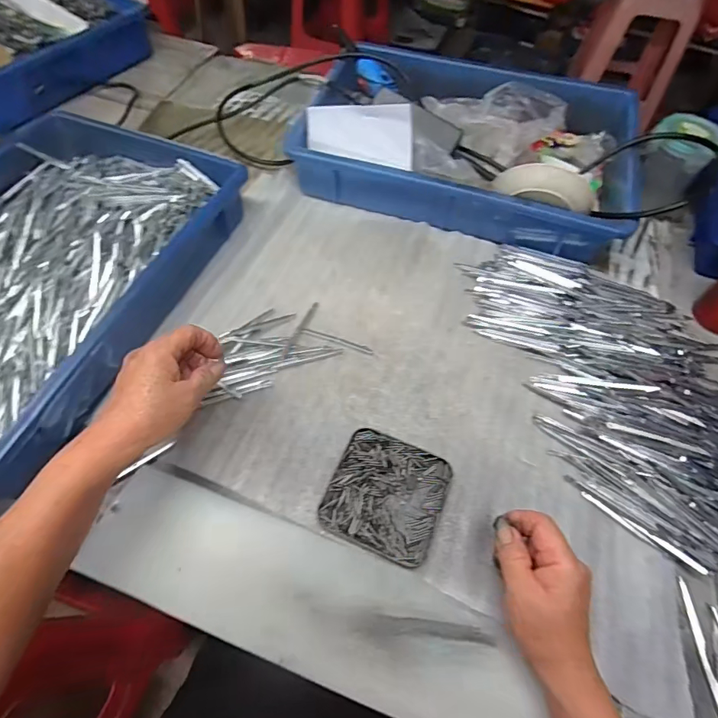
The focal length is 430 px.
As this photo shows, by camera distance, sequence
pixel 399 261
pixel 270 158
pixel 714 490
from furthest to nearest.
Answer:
1. pixel 270 158
2. pixel 399 261
3. pixel 714 490

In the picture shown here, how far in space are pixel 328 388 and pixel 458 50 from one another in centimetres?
209.3

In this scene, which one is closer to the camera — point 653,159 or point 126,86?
point 653,159

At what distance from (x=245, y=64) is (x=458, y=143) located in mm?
462

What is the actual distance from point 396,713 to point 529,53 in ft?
7.420

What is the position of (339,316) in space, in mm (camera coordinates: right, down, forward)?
(-22, -49, 498)

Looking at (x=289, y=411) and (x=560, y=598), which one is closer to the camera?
(x=560, y=598)

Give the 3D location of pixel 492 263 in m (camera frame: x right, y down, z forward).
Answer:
(0.166, -0.120, 0.541)

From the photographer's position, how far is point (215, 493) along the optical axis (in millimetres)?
390

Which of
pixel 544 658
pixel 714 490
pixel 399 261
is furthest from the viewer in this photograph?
pixel 399 261

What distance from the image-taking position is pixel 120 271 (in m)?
0.475

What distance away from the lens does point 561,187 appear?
1.552 feet

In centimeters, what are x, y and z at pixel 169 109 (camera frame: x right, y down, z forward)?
(-29.8, -39.4, 68.4)

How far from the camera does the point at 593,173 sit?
612mm

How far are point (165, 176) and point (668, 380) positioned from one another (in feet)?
2.032

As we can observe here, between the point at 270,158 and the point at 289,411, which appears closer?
the point at 289,411

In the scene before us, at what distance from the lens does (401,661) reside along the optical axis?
32.7 cm

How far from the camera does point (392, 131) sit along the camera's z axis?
514 millimetres

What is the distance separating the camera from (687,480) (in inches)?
15.37

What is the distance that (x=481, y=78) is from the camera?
2.003 feet

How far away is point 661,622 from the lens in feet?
1.138

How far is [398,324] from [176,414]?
26.2cm

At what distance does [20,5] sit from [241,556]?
2.759 feet
